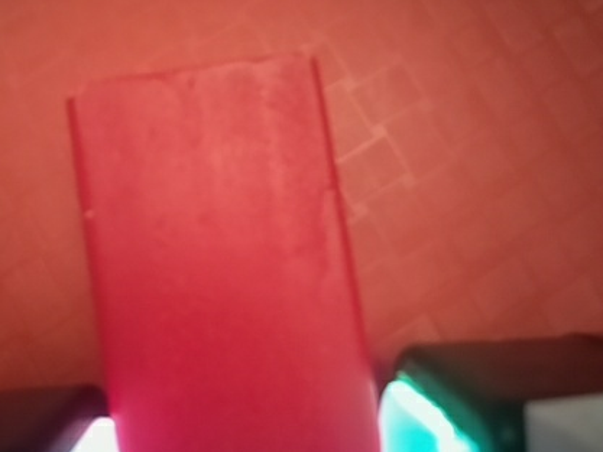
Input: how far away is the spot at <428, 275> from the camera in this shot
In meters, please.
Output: 0.069 meters
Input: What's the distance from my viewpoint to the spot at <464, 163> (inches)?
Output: 2.9 inches
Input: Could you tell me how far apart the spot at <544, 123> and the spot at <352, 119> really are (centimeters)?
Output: 3.0 centimeters
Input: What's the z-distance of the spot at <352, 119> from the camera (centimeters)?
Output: 7.1 centimeters
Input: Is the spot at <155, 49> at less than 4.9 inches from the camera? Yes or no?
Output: yes
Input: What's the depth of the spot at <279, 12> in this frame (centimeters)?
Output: 7.1 centimeters
